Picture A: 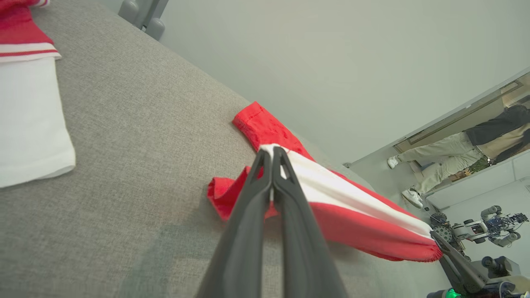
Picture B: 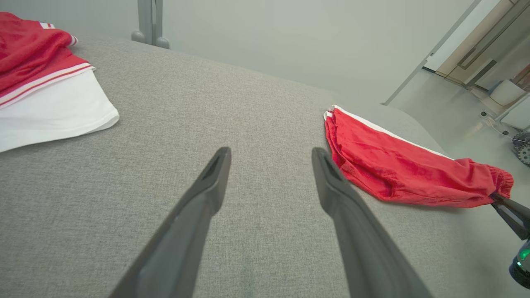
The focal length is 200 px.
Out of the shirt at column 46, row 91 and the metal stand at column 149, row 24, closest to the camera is the shirt.
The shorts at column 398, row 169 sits 30 cm from the camera.
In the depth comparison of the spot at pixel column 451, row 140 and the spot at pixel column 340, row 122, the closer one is the spot at pixel column 340, row 122.
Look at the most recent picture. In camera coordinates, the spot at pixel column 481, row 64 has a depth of 271 cm.
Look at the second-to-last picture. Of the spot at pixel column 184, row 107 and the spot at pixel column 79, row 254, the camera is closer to the spot at pixel column 79, row 254.
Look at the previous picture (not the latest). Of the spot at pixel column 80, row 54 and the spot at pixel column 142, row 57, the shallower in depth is the spot at pixel column 80, row 54.
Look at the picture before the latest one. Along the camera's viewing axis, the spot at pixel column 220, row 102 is 30 cm out.
